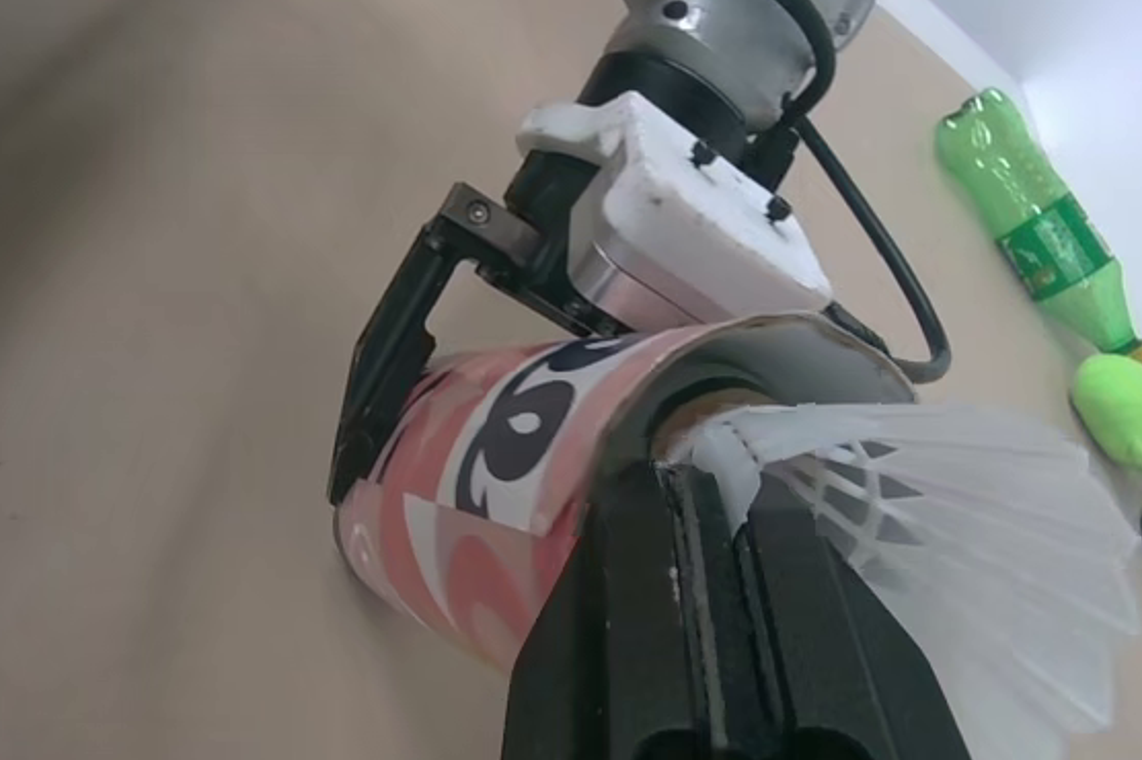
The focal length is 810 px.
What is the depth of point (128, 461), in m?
0.19
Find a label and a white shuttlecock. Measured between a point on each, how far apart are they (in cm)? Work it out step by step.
Label: pixel (1054, 251), depth ≈ 59.7 cm
White shuttlecock: pixel (976, 518), depth ≈ 11.1 cm
Offset in the image plane ≈ 30.2 cm
Depth offset = 59.7 − 11.1 = 48.6 cm
Straight-line distance = √(offset in the image plane² + depth offset²) = √(30.2² + 48.6²) = 57.2 cm
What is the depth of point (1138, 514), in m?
0.57
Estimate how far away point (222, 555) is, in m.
0.20
